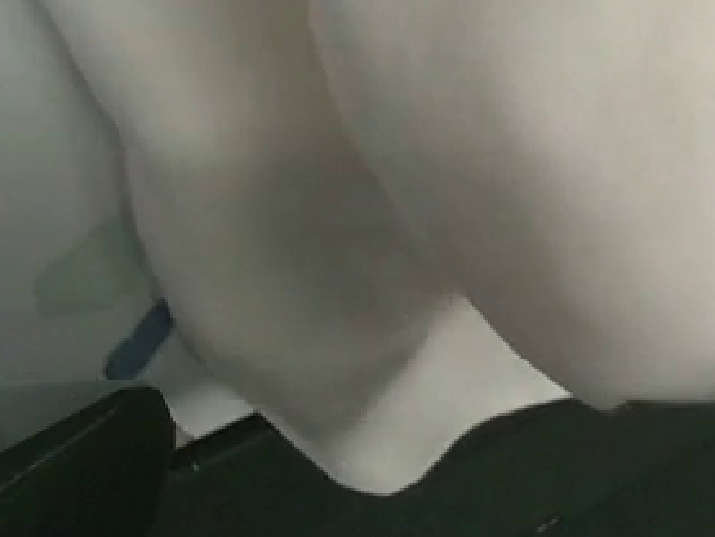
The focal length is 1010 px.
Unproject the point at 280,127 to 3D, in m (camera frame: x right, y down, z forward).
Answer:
(-0.010, -0.019, 0.140)

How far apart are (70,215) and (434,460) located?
7.6 centimetres

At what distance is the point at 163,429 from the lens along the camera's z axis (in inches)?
6.01

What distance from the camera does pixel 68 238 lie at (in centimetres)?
13.7

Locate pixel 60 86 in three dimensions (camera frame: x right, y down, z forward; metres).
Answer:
(-0.035, -0.022, 0.126)

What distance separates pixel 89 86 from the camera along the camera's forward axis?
128 mm

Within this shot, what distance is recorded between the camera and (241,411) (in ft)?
0.550

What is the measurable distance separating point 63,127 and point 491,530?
0.128 m

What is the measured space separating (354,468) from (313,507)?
22 millimetres

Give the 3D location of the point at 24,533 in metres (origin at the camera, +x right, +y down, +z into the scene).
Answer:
(-0.034, 0.027, 0.111)

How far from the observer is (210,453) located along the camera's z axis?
0.167 m

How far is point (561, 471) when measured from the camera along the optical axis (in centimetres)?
21.4

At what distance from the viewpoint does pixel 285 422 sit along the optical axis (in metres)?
0.162

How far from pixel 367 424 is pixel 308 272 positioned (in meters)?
0.029

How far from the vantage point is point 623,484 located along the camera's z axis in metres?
0.230

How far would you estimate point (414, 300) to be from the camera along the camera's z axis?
0.161 meters
